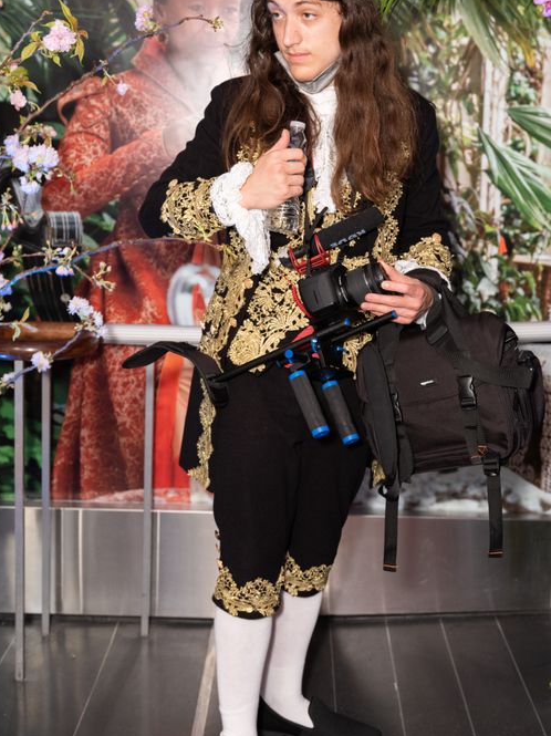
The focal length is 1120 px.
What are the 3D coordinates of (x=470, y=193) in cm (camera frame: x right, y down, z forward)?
(53, -48, 303)

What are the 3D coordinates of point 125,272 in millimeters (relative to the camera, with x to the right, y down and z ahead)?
(-410, -261, 3072)

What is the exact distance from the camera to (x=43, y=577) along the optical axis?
9.83 ft

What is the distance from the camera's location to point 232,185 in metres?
1.91

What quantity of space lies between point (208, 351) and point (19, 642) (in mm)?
1063

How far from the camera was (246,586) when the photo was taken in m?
2.15

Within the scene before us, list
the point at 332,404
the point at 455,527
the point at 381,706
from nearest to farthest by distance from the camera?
the point at 332,404
the point at 381,706
the point at 455,527

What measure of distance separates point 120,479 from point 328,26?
5.28ft

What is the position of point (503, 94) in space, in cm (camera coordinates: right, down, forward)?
(61, -73, 297)

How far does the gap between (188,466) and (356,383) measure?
0.39 metres

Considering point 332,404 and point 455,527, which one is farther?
point 455,527

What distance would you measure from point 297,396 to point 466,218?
4.10 ft

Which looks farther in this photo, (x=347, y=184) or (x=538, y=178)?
(x=538, y=178)

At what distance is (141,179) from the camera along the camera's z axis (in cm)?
301

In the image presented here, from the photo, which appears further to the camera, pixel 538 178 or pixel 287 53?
pixel 538 178

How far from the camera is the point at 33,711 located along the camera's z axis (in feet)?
8.63

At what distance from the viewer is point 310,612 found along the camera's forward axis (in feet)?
7.75

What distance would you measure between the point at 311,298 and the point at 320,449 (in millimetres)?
378

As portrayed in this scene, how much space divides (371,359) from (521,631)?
1407 millimetres

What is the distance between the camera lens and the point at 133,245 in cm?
305

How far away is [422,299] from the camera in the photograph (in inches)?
77.9

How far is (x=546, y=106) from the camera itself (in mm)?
2978

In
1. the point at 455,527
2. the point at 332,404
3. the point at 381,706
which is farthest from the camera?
the point at 455,527
